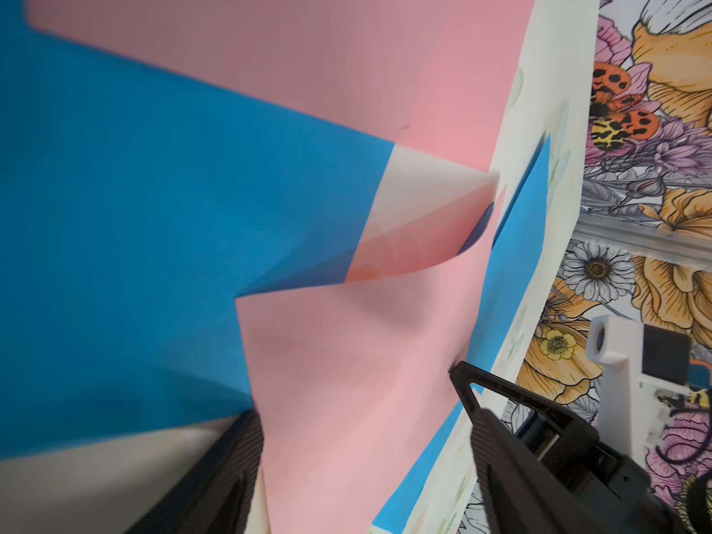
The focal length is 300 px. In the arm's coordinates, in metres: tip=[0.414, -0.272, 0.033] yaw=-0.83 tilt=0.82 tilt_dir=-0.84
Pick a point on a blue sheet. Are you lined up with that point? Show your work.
Blue sheet: pixel (115, 231)
Where the gripper would land if it went straight down: (318, 379)
Error right in the picture: about -0.040 m
Error up in the picture: about 0.068 m
Picture right, in the arm's axes = (cos(yaw), sin(yaw)) = (cos(-0.83), sin(-0.83)) = (0.675, -0.738)
Picture up, in the arm's axes = (-sin(yaw), cos(yaw)) = (0.738, 0.675)
Move = error right * picture right + error up * picture up = -0.040 * (0.675, -0.738) + 0.068 * (0.738, 0.675) = (0.023, 0.075) m
Goal = tip + move = (0.414, -0.272) + (0.023, 0.075) = (0.437, -0.197) m
Length of the move = sqrt(0.023^2 + 0.075^2) = 0.078 m
Lined up (within 0.02 m)? 0.078 >= 0.02, so no
